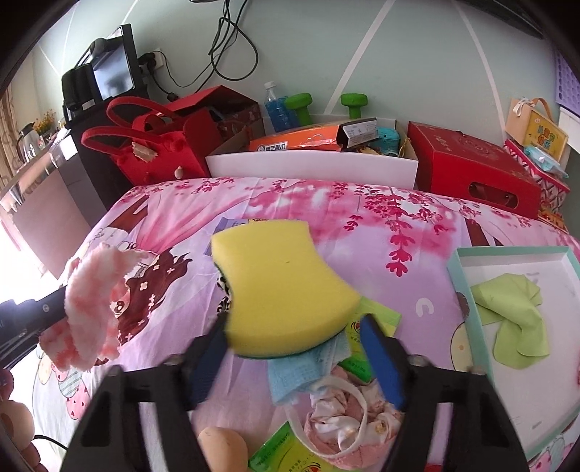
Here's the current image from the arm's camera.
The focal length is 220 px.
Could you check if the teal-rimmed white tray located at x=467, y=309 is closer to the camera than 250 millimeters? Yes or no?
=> Yes.
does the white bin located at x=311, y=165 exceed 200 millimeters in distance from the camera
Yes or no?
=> Yes.
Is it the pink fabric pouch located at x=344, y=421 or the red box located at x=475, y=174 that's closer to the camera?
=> The pink fabric pouch.
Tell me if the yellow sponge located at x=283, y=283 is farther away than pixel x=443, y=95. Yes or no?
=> No.
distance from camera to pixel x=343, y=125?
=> 321 millimeters.
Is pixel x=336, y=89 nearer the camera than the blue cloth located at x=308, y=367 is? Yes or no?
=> No.
